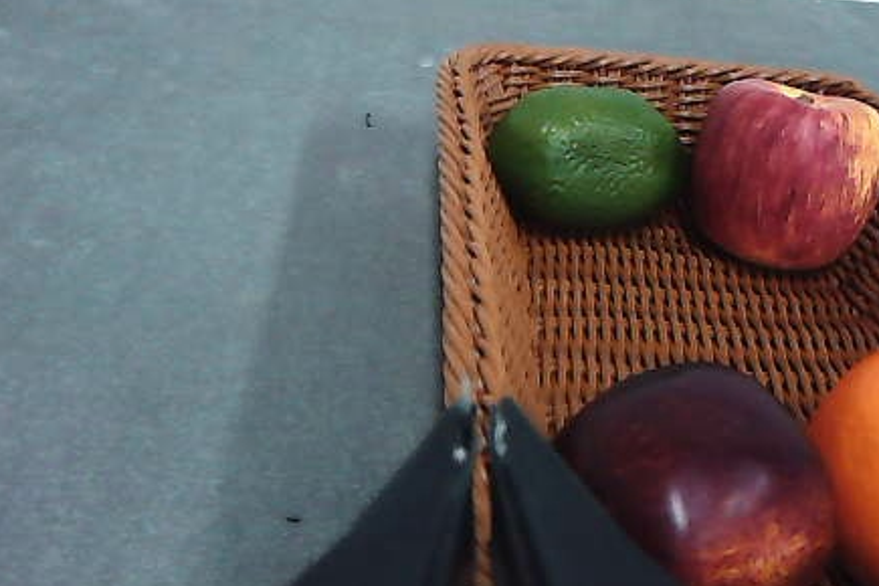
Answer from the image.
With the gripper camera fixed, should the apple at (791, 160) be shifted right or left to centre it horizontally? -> Left.
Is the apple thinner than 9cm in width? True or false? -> True.
